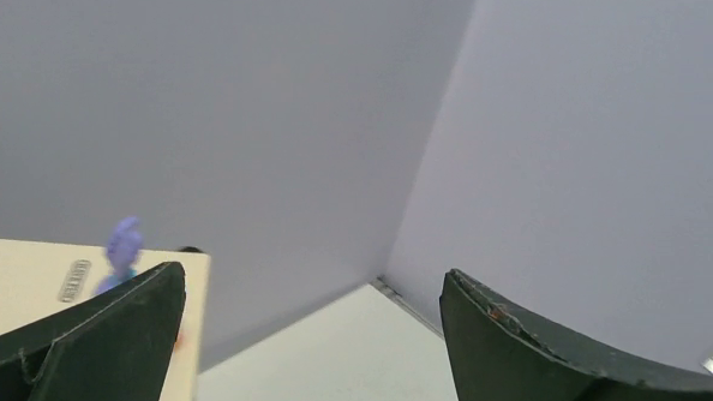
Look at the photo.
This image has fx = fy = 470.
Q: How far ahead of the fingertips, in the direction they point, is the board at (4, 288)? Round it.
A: 8 centimetres
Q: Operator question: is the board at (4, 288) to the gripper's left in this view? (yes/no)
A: yes
